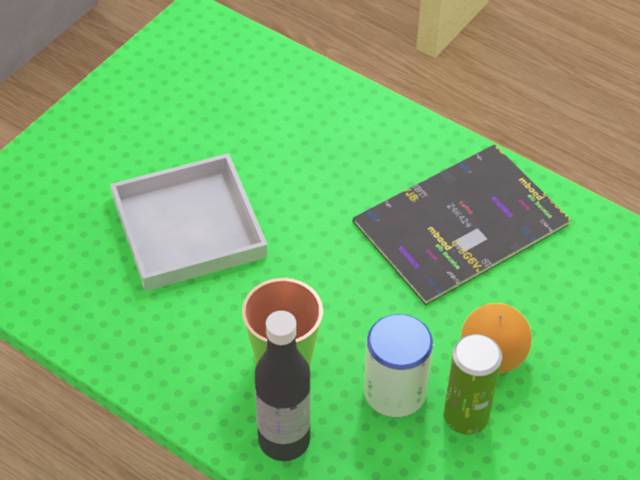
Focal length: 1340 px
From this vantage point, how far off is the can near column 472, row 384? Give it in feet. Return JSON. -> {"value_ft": 4.8}
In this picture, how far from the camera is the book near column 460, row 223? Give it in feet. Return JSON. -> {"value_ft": 5.6}
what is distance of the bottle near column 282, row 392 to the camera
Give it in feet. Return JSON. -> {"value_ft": 4.6}
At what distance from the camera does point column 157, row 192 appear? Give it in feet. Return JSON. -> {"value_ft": 5.8}
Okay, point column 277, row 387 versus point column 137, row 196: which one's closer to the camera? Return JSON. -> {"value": "point column 277, row 387"}
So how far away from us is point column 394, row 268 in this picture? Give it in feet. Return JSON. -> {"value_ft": 5.5}
